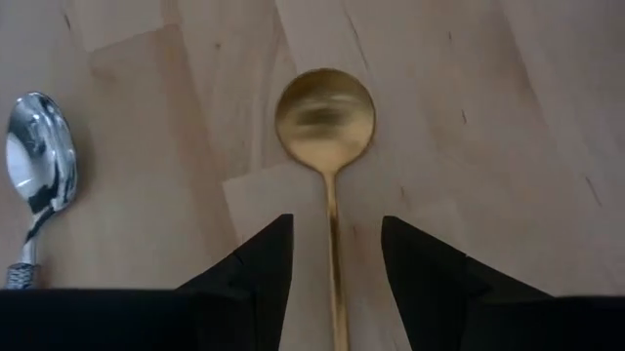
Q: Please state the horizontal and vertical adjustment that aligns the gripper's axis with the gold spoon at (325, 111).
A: 0.006 m left / 0.036 m up.
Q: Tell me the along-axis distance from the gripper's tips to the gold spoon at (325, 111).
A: 0.038 m.
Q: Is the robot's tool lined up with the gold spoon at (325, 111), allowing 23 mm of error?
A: No.
